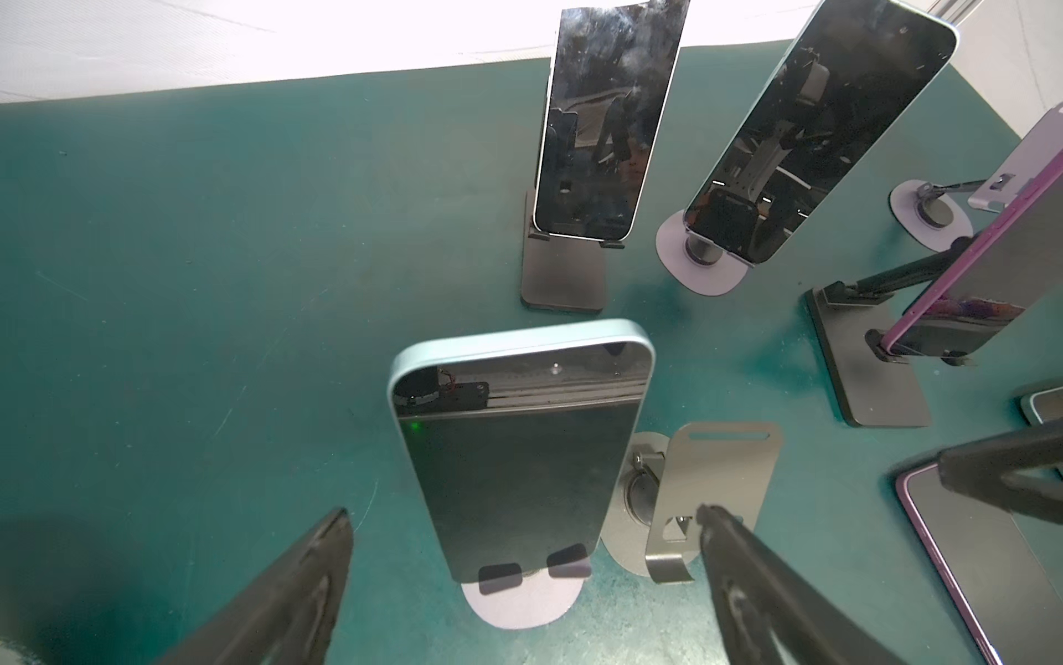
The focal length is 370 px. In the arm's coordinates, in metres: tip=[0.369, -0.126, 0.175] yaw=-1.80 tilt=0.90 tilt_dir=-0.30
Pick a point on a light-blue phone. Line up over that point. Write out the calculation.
Light-blue phone: pixel (520, 454)
Spot straight below the gripper: (508, 523)
Error right in the image ≈ 0.001 m
Error up in the image ≈ 0.020 m
Image right, in the arm's axes = (cos(yaw), sin(yaw)) = (cos(-1.80), sin(-1.80)) = (-0.227, -0.974)
Image up, in the arm's axes = (-sin(yaw), cos(yaw)) = (0.974, -0.227)
Move = error right * image right + error up * image up = 0.001 * (-0.227, -0.974) + 0.020 * (0.974, -0.227) = (0.019, -0.006) m
New position = tip + move = (0.369, -0.126) + (0.019, -0.006) = (0.388, -0.132) m
Distance to move = sqrt(0.019^2 + (-0.006)^2) = 0.01992 m
Lined up to begin with (within 0.02 m)? 0.01992 < 0.02, so yes
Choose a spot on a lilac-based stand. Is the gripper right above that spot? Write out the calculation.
Lilac-based stand: pixel (517, 608)
Spot straight below the gripper: (508, 523)
Error right in the image ≈ 0.012 m
Error up in the image ≈ -0.048 m
Image right, in the arm's axes = (cos(yaw), sin(yaw)) = (cos(-1.80), sin(-1.80)) = (-0.227, -0.974)
Image up, in the arm's axes = (-sin(yaw), cos(yaw)) = (0.974, -0.227)
Move = error right * image right + error up * image up = 0.012 * (-0.227, -0.974) + (-0.048) * (0.974, -0.227) = (-0.049, -0.001) m
New position = tip + move = (0.369, -0.126) + (-0.049, -0.001) = (0.320, -0.127) m
Distance to move = sqrt((-0.049)^2 + (-0.001)^2) = 0.049 m
Lined up (within 0.02 m)? 0.049 >= 0.02, so no
